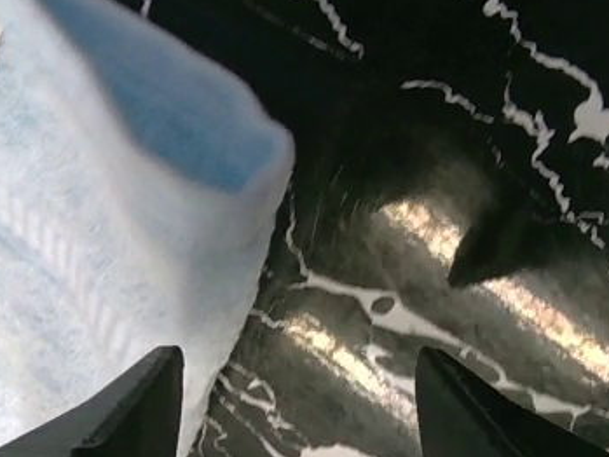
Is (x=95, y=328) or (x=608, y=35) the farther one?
(x=95, y=328)

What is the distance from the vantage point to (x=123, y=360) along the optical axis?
190mm

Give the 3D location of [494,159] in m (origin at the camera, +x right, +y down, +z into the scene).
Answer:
(0.040, -0.014, 0.143)

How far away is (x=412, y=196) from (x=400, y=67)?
0.094 feet

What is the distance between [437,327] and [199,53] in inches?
3.37

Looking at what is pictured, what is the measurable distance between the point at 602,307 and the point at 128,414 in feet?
0.344

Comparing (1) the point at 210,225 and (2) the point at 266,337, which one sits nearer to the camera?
(1) the point at 210,225

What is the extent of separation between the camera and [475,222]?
0.497 feet

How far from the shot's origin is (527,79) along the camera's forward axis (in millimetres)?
134

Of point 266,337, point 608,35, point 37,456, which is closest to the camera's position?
point 37,456

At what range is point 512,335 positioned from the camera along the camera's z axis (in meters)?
0.162

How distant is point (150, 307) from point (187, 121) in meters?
0.050

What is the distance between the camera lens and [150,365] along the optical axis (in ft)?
0.432

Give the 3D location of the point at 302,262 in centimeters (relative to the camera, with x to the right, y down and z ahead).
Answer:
(0.0, 0.9, 17.4)

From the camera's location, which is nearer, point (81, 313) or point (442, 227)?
point (442, 227)

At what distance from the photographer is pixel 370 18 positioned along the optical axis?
139 mm

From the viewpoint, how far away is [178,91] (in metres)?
0.153

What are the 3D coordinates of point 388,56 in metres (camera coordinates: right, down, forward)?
(0.017, -0.035, 0.141)

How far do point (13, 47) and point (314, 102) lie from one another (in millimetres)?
71

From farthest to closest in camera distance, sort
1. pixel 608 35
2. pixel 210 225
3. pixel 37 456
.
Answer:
pixel 210 225 → pixel 608 35 → pixel 37 456

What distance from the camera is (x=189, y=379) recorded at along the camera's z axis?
0.186 metres

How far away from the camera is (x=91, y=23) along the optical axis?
0.504 feet

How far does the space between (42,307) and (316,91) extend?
115 mm
